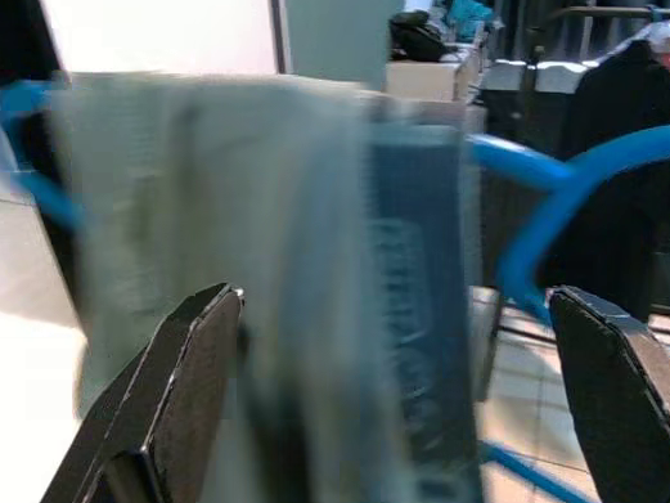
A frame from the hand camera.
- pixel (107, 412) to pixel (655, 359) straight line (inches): 3.1
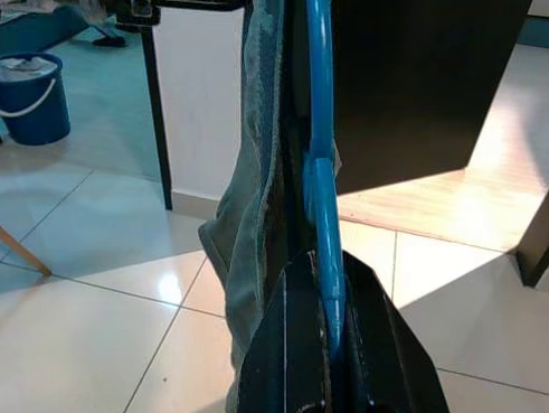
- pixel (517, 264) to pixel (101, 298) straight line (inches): 44.4
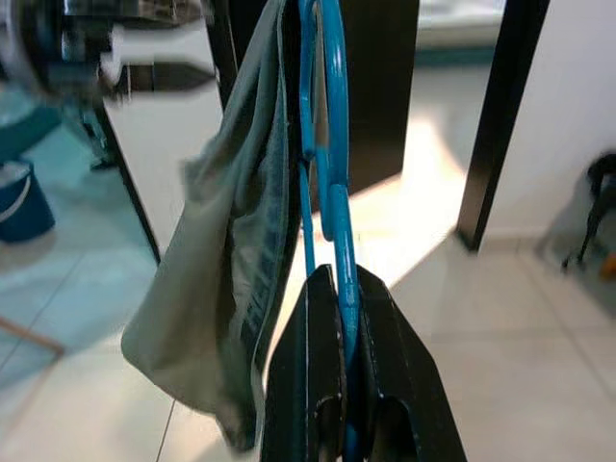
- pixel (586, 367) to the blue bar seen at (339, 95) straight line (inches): 45.2
